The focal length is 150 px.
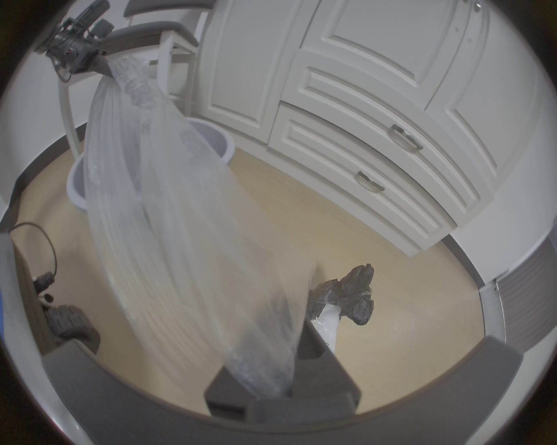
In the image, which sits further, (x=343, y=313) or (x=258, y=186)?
(x=258, y=186)

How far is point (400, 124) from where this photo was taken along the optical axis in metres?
0.296

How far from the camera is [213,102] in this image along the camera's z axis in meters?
0.523

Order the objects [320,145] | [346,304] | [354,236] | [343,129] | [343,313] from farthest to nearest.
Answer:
[354,236] > [320,145] > [343,129] > [343,313] > [346,304]

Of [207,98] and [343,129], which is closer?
[343,129]

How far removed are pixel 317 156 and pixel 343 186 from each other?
14.3cm

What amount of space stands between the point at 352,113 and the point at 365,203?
0.313 meters

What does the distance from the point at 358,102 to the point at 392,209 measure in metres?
0.375

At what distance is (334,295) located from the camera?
0.764 ft

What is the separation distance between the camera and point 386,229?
1.745 ft

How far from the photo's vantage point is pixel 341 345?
27.8 centimetres

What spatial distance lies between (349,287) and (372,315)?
24.8 cm

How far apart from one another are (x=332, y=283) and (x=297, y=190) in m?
0.398

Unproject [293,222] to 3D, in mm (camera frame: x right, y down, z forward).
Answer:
(46, -2, 465)

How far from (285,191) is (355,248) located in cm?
32.0

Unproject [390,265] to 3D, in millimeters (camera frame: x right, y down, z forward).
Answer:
(426, 162, 480)

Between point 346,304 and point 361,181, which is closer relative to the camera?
point 346,304

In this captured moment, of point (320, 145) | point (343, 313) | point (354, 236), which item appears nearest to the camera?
point (343, 313)

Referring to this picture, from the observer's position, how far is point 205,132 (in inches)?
8.43

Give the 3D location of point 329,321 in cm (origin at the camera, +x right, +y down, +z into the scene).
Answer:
(9.5, 18.1, 24.0)

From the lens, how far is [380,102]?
0.290 metres

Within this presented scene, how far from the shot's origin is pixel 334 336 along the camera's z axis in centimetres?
23.7

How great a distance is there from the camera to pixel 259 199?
0.481 meters
